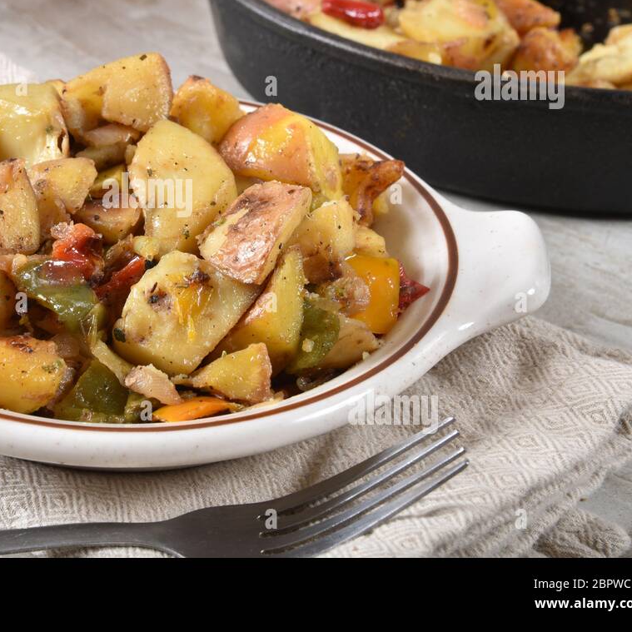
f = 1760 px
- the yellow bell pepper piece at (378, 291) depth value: 45.2 centimeters
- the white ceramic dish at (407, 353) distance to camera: 43.2 centimeters
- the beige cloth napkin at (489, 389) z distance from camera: 47.5 centimeters
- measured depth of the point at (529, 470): 43.4 centimeters
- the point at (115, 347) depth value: 43.6 centimeters
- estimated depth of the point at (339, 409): 41.3 centimeters
